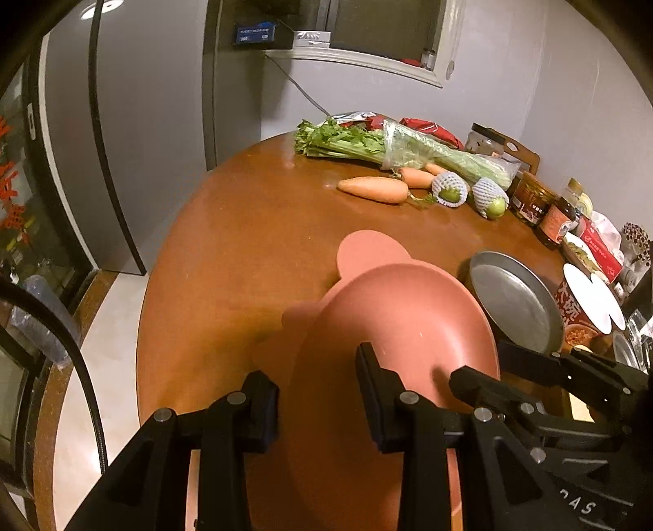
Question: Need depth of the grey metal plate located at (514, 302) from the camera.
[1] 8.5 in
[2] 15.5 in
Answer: 1

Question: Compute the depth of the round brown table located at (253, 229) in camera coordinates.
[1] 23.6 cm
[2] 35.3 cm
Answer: 1

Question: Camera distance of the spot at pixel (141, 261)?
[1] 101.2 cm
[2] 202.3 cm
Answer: 1

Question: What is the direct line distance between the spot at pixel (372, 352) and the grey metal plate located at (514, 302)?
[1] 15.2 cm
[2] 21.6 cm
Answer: 2

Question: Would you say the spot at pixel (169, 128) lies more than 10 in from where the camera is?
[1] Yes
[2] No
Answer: 1

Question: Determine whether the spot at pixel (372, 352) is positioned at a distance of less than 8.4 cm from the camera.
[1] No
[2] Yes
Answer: 1

